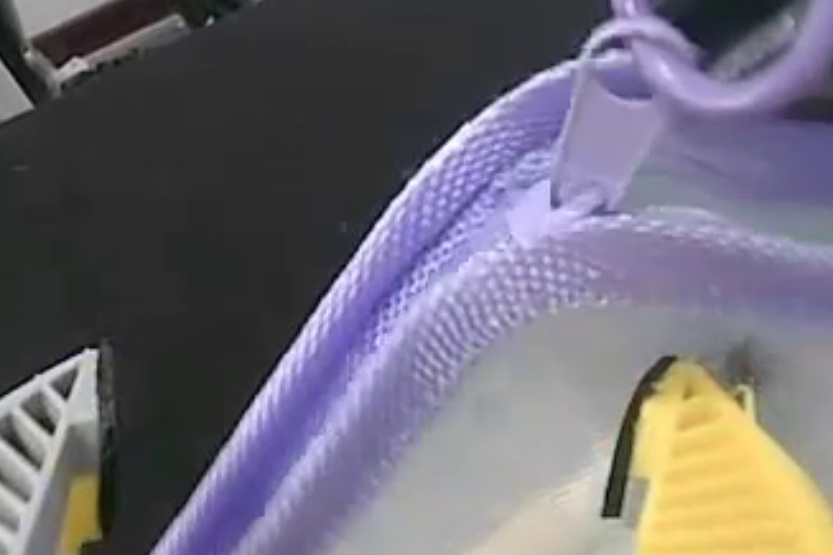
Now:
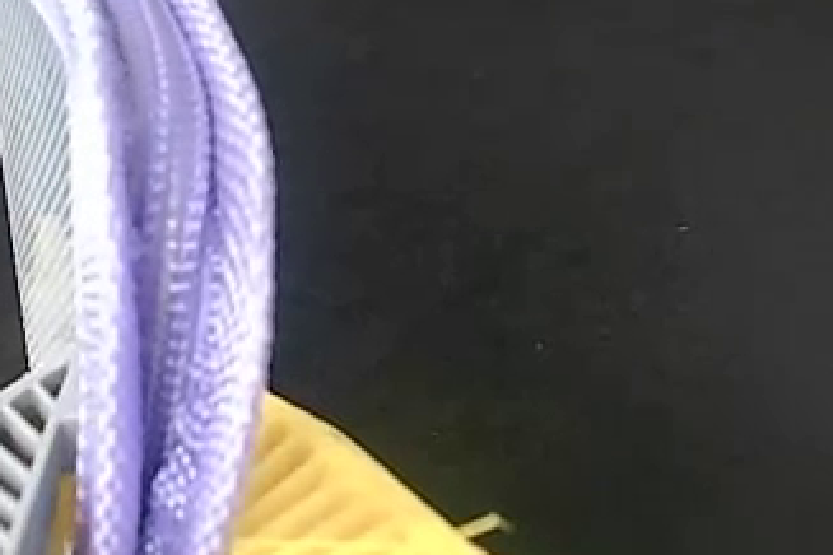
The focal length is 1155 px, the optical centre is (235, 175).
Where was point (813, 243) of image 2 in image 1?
out of view
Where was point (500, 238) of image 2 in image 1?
hidden
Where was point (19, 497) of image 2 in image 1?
on the gripper
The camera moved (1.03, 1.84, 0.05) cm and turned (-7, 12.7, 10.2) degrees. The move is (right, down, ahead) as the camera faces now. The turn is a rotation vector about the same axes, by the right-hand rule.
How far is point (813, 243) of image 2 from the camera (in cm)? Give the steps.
Match in image 1: out of view, so can't triangulate
Depth ≈ 32.2 cm
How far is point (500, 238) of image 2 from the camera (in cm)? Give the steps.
Match in image 1: hidden, so can't triangulate
Depth ≈ 34.1 cm
